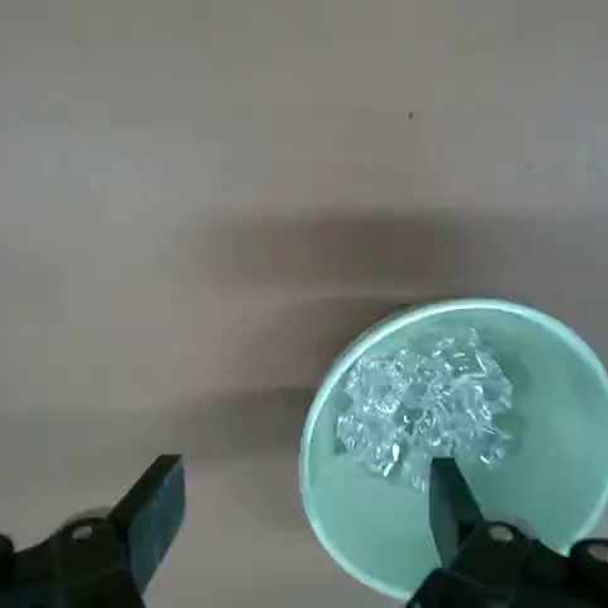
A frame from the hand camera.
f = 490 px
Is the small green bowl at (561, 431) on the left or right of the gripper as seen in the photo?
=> right
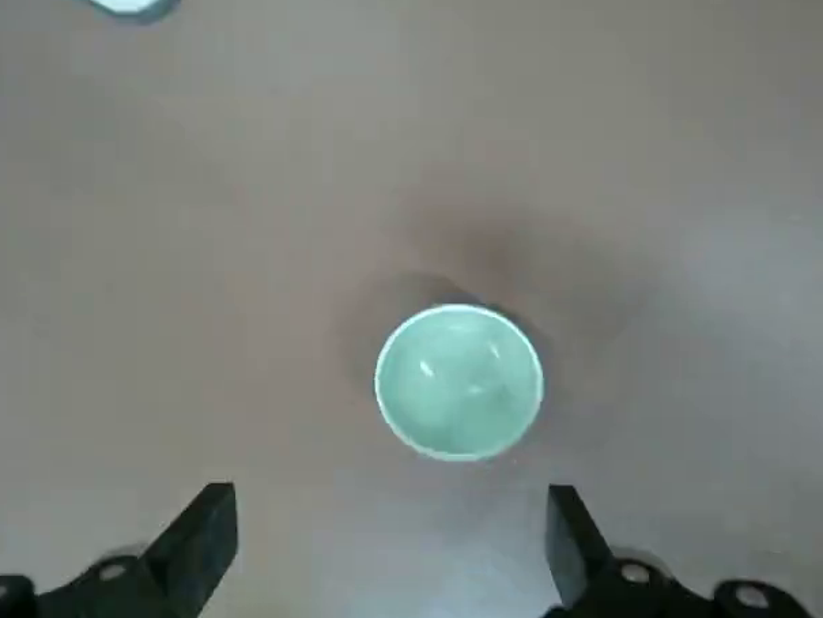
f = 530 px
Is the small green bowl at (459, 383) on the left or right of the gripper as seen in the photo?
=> right
